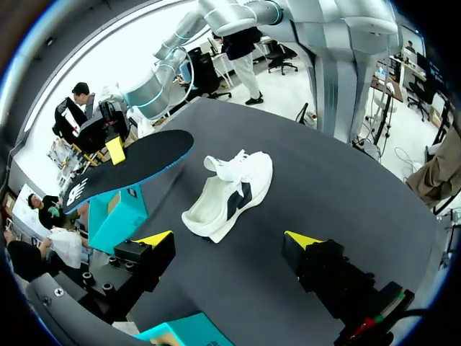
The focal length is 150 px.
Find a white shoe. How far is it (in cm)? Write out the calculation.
Position in the image: (240, 185)
Edges: (210, 238), (245, 153)
Apparent span = √((245 − 210)² + (238 − 153)²) = 92 px
True span ≈ 23.8 cm
Distance = focal length × true span ÷ apparent span = 150 × 23.8 ÷ 92 = 38.8 cm
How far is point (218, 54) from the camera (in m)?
2.44
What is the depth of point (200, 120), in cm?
78.0
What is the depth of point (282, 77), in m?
2.37
